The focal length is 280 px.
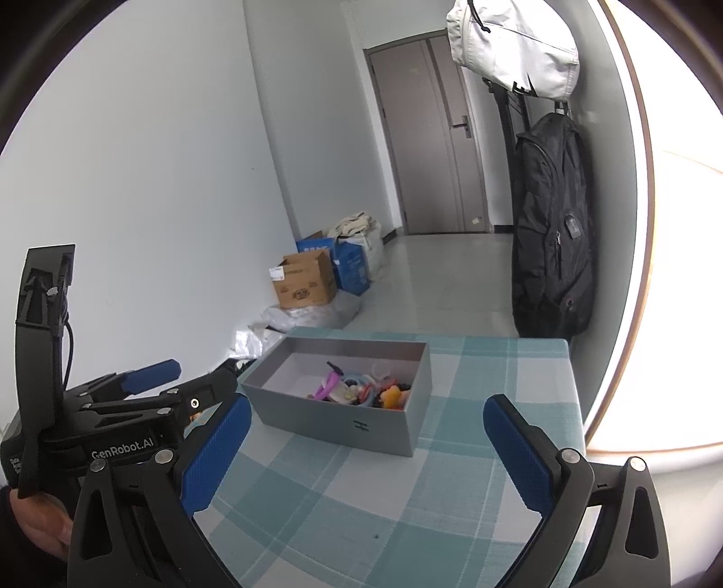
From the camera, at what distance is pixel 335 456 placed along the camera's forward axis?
24.0cm

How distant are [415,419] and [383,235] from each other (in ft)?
7.838

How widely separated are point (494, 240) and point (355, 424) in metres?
2.255

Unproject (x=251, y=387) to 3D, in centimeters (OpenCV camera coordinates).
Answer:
(-11.9, 7.4, 25.9)

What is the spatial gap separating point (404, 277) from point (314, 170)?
89.5 cm

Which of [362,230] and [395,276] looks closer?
[362,230]

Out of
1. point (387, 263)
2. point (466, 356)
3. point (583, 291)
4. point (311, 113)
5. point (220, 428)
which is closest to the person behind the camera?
point (220, 428)

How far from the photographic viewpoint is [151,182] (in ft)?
2.382

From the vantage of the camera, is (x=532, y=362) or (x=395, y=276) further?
(x=395, y=276)

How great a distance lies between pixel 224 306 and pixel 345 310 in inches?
22.08

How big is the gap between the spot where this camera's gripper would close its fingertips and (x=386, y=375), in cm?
17.0

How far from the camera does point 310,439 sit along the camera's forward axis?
0.264m

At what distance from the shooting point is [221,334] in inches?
43.40

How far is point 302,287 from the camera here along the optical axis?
1.258 meters

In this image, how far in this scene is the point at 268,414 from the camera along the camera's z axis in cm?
27.4

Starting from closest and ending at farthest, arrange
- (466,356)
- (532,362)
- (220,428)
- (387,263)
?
1. (220,428)
2. (532,362)
3. (466,356)
4. (387,263)

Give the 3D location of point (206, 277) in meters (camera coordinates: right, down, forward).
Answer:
(-0.677, -0.155, 1.019)

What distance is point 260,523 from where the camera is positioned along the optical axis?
17.8 cm

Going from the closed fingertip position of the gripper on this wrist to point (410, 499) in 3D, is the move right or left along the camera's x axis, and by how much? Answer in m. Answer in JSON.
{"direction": "right", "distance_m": 0.033}

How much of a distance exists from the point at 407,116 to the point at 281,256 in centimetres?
181.0

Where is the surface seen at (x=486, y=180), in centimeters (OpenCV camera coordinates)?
(102.5, -115.5, 206.1)

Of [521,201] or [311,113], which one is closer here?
[521,201]

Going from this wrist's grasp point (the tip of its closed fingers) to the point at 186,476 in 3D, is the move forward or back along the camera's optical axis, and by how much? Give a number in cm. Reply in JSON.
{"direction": "back", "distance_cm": 7.6}

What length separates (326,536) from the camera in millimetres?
165

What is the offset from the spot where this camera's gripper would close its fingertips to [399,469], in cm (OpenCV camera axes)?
(2.6, 9.9, 8.6)

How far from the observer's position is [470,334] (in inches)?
42.17

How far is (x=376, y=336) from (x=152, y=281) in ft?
3.017
